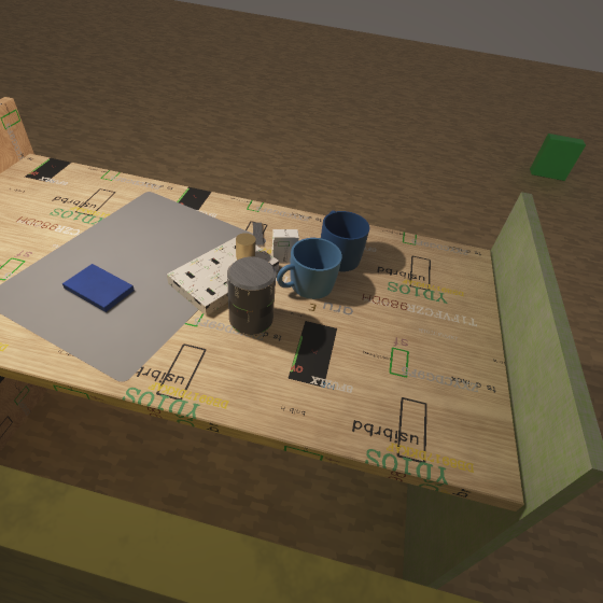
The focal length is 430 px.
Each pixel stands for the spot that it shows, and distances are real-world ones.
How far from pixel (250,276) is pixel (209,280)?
0.137 m
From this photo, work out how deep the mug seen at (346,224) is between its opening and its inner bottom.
0.078 m
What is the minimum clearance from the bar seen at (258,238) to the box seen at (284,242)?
0.029 m
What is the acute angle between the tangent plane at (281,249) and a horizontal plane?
90°
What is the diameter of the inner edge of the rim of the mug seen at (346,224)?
0.082 m
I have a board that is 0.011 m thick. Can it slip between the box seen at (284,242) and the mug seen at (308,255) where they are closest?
yes
